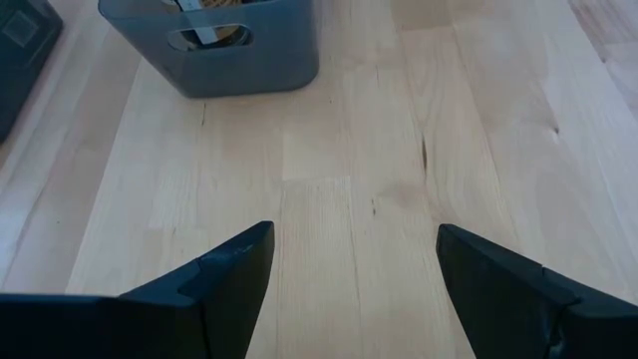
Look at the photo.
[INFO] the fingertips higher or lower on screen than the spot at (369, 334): Higher.
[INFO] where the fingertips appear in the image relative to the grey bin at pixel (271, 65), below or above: Below.
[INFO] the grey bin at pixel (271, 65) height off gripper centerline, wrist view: Up: 5.6 cm.
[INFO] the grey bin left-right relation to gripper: Left.
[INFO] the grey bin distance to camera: 22.4 cm.
